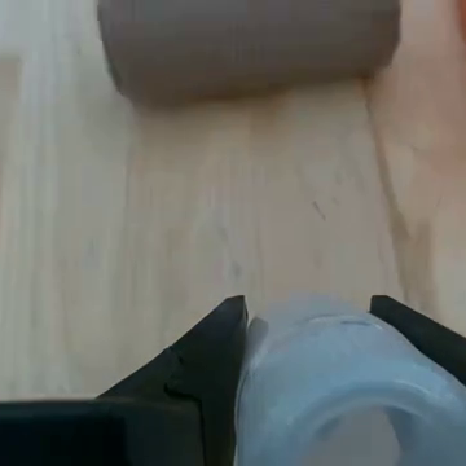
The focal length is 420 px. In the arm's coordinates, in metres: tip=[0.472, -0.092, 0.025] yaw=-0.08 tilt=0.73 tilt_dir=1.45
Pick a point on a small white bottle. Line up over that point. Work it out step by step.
Small white bottle: pixel (357, 383)
Spot straight below the gripper: (299, 329)
Offset right in the picture: about 0.003 m
Offset up in the picture: about -0.020 m
Picture right, in the arm's axes = (cos(yaw), sin(yaw)) = (cos(-0.08), sin(-0.08)) = (0.997, -0.080)
Picture up, in the arm's axes = (-sin(yaw), cos(yaw)) = (0.080, 0.997)
Move = offset right * picture right + offset up * picture up = 0.003 * (0.997, -0.080) + (-0.020) * (0.080, 0.997) = (0.001, -0.020) m
Target = tip + move = (0.472, -0.092) + (0.001, -0.020) = (0.473, -0.112) m
Length of the move = sqrt(0.001^2 + (-0.020)^2) = 0.02002 m
Lined up already (within 0.02 m)? 0.02002 >= 0.02, so no
